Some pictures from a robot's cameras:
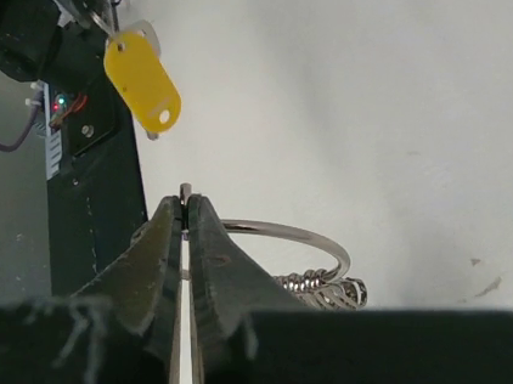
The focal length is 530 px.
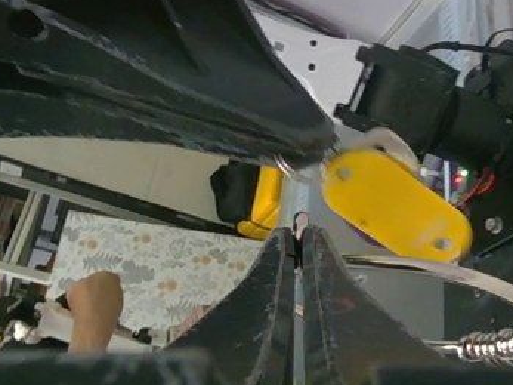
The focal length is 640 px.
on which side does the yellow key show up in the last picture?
right
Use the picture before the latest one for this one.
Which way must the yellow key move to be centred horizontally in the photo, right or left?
right
